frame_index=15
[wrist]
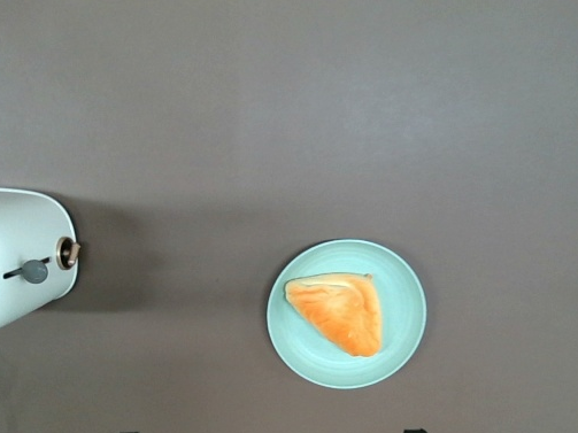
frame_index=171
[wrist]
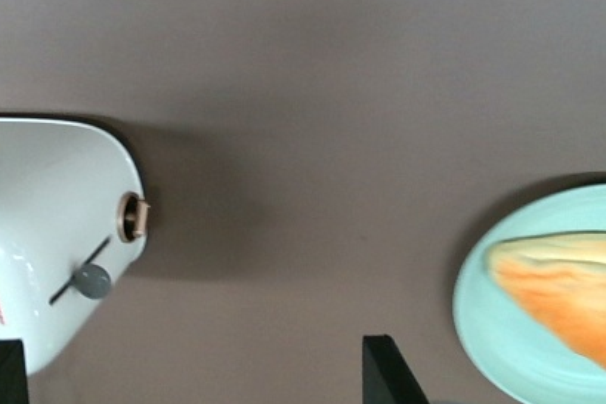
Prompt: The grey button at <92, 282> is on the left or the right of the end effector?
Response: left

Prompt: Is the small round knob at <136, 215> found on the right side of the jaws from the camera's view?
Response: Nope

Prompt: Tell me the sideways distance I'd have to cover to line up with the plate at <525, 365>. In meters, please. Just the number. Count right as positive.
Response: 0.228

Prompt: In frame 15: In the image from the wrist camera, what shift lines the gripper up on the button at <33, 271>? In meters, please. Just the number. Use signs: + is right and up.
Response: -0.259, 0.021

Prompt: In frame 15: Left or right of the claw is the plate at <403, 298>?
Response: right

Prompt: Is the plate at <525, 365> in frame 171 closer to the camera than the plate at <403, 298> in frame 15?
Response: Yep

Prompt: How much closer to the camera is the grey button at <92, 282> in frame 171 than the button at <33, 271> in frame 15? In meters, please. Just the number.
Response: 0.074

